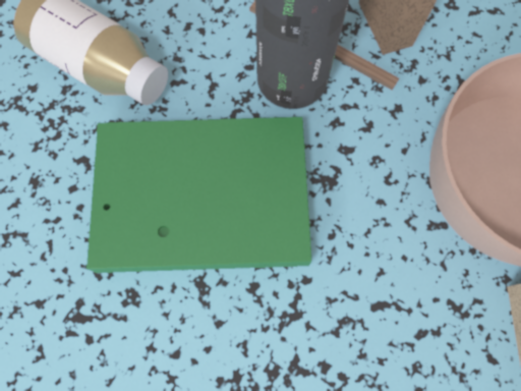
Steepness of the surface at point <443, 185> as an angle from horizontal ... 84 deg
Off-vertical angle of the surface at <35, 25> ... 54 deg
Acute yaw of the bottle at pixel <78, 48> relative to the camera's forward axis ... 57 deg
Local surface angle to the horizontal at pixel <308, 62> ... 90 deg
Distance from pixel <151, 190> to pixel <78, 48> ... 11 cm
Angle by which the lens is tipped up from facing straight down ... 17 deg
